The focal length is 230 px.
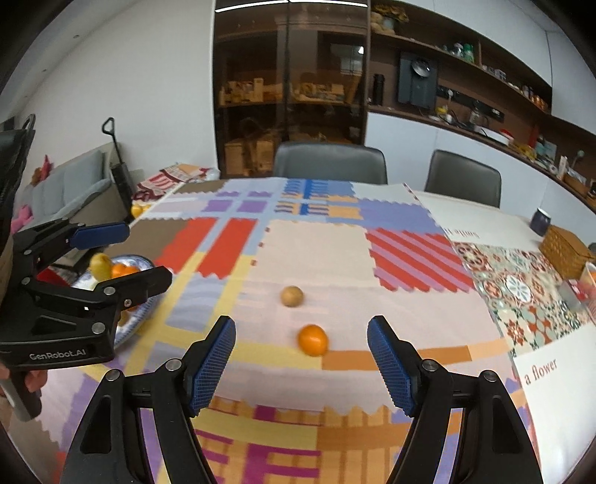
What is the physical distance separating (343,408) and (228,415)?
0.357 ft

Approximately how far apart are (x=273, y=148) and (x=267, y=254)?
109.7 cm

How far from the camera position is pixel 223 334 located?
0.10m

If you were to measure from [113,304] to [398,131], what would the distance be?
1.22 m

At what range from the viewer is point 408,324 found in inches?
10.24

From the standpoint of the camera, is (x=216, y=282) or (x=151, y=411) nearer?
(x=151, y=411)

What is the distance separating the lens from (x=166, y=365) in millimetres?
71

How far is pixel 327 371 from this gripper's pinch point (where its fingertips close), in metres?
0.12

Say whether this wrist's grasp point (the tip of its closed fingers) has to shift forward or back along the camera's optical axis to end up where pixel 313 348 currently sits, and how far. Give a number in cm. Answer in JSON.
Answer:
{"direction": "forward", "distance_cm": 8.8}

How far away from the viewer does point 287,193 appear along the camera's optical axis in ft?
1.86

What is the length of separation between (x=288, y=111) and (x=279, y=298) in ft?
3.69

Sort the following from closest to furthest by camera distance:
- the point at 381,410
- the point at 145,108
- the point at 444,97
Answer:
the point at 381,410 < the point at 444,97 < the point at 145,108

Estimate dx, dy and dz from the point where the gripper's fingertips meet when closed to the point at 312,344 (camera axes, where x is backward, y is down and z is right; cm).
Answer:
(-8.8, 5.1, 0.9)

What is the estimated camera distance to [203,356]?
79mm

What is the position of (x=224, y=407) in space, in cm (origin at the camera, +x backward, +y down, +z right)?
(-17.6, 14.3, -7.3)

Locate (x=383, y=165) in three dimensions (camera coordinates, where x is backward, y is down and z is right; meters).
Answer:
(-0.674, -0.297, 0.265)

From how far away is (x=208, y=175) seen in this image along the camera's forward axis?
1242 millimetres

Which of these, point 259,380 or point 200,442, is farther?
point 259,380

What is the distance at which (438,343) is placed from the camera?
23.2cm

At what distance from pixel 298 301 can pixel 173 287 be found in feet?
0.61

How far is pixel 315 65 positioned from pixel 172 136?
1.14 meters

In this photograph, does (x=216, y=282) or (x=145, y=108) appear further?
(x=145, y=108)

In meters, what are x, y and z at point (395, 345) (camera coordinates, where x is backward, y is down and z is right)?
(-0.088, 0.038, 0.040)

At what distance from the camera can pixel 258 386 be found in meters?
0.20

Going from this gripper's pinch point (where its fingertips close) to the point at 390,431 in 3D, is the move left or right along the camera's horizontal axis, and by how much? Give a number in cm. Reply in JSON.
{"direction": "right", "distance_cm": 8.2}

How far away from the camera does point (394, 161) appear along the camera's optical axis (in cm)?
104.5

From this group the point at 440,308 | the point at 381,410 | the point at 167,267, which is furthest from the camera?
the point at 167,267
